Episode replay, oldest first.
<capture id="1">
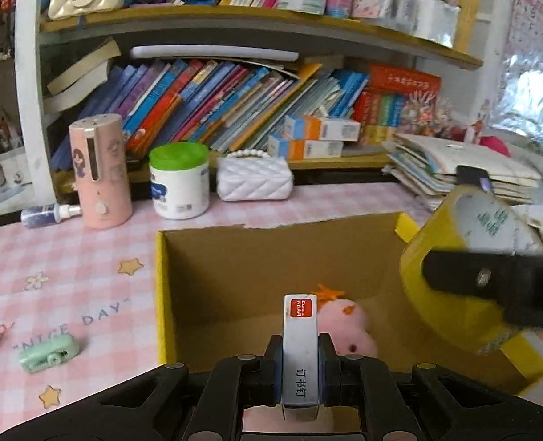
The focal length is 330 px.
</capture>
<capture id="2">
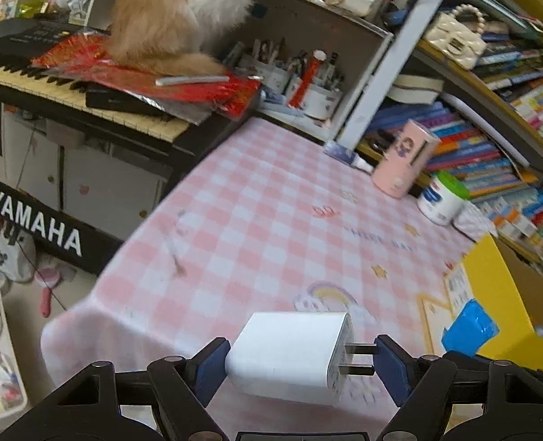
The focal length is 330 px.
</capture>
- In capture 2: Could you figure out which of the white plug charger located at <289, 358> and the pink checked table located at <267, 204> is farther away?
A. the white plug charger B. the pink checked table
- B.
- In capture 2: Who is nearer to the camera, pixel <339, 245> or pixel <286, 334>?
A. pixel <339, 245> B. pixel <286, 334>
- B.
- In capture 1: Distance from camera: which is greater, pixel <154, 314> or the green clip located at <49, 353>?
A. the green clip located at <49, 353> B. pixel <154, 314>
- B.
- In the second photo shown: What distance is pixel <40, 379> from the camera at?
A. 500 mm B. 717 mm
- B.
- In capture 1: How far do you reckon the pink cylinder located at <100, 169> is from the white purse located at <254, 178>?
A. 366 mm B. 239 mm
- B.
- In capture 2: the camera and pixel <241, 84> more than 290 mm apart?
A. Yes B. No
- A.
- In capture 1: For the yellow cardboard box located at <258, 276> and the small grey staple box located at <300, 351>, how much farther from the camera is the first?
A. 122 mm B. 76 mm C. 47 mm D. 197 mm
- D.
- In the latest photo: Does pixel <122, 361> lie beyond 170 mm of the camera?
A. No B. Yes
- B.
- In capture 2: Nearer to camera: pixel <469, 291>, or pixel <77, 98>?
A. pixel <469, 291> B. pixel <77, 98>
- A.
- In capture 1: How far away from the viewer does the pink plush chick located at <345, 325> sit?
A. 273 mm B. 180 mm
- A.
